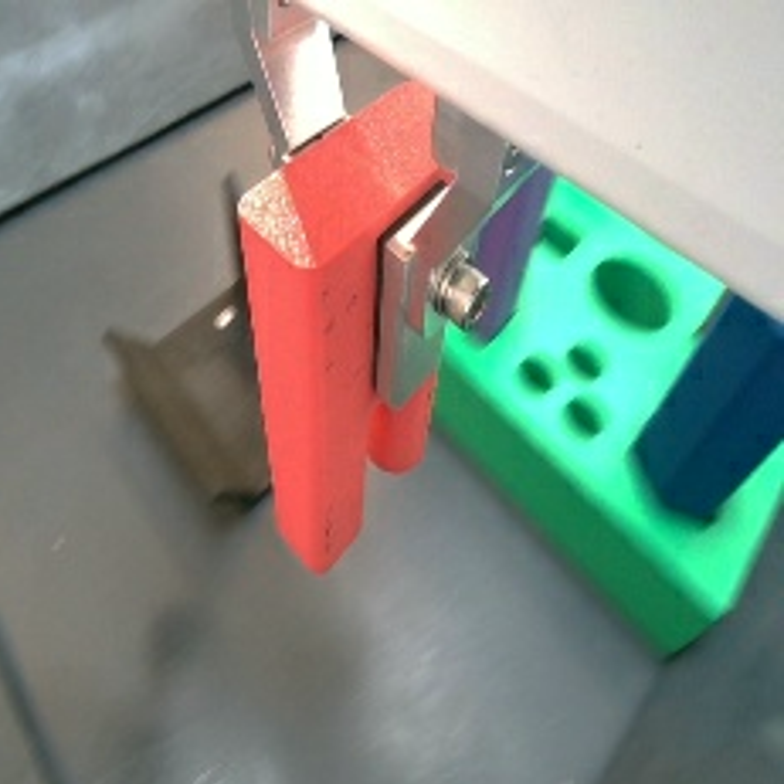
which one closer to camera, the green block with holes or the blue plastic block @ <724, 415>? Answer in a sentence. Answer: From the camera's viewpoint, the closer of the green block with holes and the blue plastic block @ <724, 415> is the blue plastic block.
